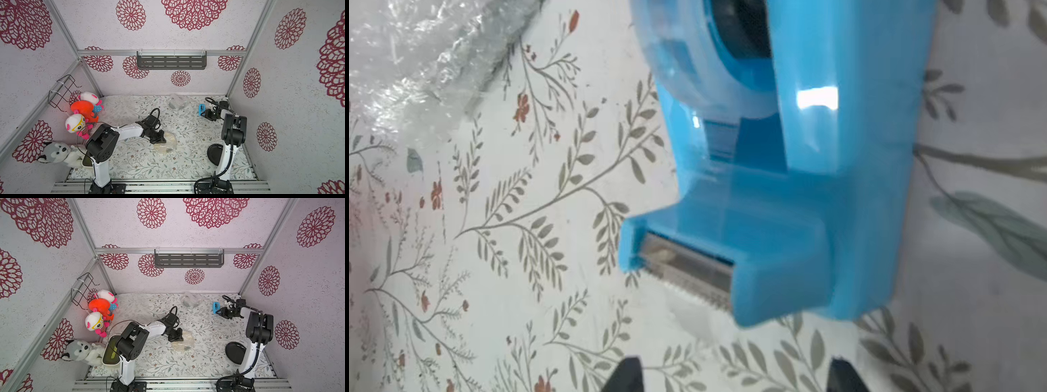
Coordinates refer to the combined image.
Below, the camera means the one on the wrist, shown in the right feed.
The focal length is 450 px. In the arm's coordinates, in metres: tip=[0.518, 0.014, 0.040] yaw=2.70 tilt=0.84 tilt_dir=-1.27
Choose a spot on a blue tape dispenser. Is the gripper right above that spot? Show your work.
Blue tape dispenser: pixel (778, 49)
Going straight down, the gripper lands at: (795, 354)
Gap right in the image ≈ 0.020 m, ignoring height (the point only appears left of the landing spot because of the viewpoint)
Gap up in the image ≈ 0.061 m
Image right, in the arm's axes = (cos(yaw), sin(yaw)) = (cos(2.70), sin(2.70)) = (-0.904, 0.427)
Image up, in the arm's axes = (-sin(yaw), cos(yaw)) = (-0.427, -0.904)
Move = gap right * image right + gap up * image up = 0.020 * (-0.904, 0.427) + 0.061 * (-0.427, -0.904) = (-0.044, -0.047) m
Goal = tip + move = (0.518, 0.014) + (-0.044, -0.047) = (0.474, -0.033) m
Distance to move = sqrt((-0.044)^2 + (-0.047)^2) = 0.064 m
Lined up (within 0.02 m)? 0.064 >= 0.02, so no
